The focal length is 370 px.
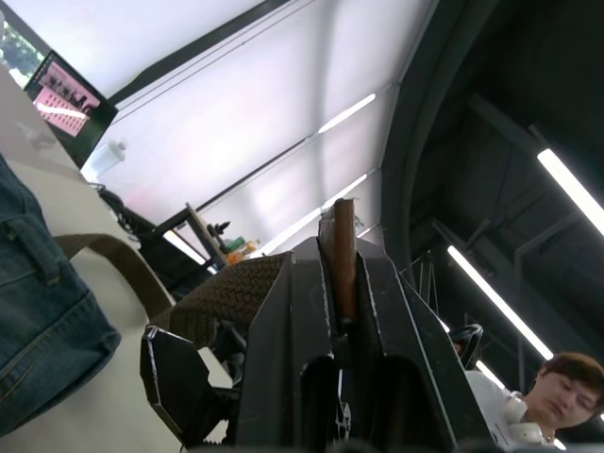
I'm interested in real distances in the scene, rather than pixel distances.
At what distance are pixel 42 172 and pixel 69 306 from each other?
0.844ft

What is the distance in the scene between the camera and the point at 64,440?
0.219 metres

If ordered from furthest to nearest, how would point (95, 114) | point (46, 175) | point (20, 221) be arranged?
point (95, 114), point (46, 175), point (20, 221)

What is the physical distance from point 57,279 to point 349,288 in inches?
11.12

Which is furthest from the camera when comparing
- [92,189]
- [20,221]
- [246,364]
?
[92,189]

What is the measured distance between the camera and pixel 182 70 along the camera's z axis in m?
1.531

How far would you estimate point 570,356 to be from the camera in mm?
991

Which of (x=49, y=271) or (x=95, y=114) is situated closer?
(x=49, y=271)

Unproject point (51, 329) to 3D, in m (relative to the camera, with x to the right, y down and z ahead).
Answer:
(-0.163, 0.071, 0.241)

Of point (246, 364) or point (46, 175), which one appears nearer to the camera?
point (246, 364)

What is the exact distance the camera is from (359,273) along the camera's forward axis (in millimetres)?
76

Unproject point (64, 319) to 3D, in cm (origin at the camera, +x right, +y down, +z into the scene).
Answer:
(-16.6, 6.9, 25.8)

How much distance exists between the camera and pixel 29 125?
511mm

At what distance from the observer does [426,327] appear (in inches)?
2.54

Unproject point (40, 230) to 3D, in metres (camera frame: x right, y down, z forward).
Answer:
(-0.201, 0.007, 0.284)

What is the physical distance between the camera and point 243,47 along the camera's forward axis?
5.417 ft

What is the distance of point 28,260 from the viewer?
266 millimetres

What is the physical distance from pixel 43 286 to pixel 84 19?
3.708ft

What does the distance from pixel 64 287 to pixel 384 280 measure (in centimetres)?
28.9

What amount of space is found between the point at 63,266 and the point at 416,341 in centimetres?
30.6

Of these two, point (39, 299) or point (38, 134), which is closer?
point (39, 299)

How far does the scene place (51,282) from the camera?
271mm

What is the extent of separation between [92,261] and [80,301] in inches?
5.78
